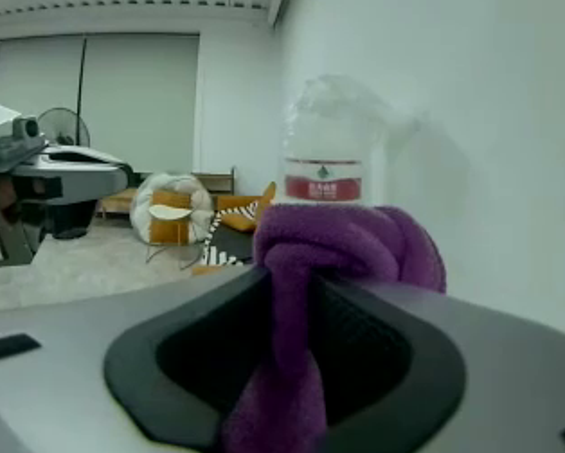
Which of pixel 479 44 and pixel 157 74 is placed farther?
pixel 157 74

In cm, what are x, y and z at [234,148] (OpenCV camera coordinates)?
(-57.5, -89.9, 310.9)

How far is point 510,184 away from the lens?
0.382 m

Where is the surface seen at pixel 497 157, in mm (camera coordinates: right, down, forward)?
(386, -98, 398)

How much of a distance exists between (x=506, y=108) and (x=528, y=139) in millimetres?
70

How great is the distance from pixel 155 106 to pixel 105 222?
1557 millimetres

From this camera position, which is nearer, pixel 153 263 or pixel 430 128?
pixel 430 128

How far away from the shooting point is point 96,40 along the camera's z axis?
8.482 ft

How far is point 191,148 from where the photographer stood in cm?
322.1

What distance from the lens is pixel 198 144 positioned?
3.066 metres

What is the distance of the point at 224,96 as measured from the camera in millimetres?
2899

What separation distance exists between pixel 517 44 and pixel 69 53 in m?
4.373

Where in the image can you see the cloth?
[301, 371]

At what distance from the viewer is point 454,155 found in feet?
1.661

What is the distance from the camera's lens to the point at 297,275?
11.1 centimetres

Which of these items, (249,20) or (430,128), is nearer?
(430,128)

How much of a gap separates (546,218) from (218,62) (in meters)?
3.310

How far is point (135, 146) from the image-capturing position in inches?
123.56
